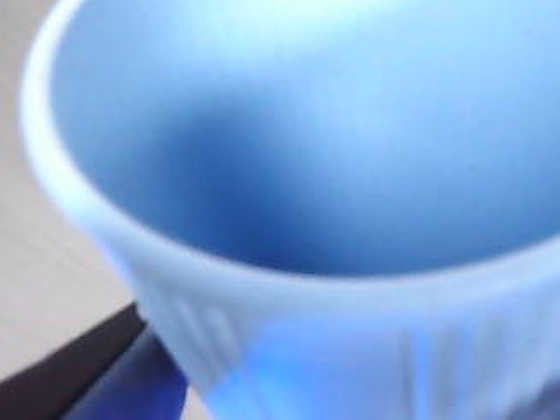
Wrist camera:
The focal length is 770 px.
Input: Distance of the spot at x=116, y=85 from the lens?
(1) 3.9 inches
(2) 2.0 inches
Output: (1) 3.9 inches
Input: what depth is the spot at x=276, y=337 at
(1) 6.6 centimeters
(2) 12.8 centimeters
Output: (1) 6.6 centimeters
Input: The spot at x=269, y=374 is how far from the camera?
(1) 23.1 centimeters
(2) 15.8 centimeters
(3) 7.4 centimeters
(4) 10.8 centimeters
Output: (3) 7.4 centimeters
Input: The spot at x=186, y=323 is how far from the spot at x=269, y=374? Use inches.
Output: 0.4 inches
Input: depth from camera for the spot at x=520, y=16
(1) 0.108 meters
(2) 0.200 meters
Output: (1) 0.108 meters
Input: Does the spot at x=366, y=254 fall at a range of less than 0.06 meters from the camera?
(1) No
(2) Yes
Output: (1) No
